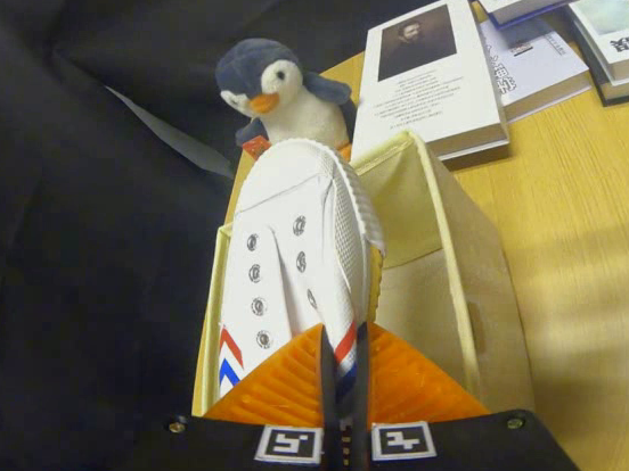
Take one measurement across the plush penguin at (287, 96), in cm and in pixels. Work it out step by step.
Actual size ≈ 16.5 cm
Opposite edges: (220, 90), (353, 103)
Size in the image = sqrt((353 - 220)^2 + (103 - 90)^2) = 134 px
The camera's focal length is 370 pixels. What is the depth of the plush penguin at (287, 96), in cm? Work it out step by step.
Distance = focal length * actual size / size in the image = 370 * 16.5 / 134 = 45.6 cm
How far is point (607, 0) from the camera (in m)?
0.281
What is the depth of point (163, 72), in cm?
80.7
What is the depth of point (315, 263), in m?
0.143
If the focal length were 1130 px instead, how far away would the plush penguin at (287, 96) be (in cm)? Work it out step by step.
Distance = focal length * actual size / size in the image = 1130 * 16.5 / 134 = 139.1 cm
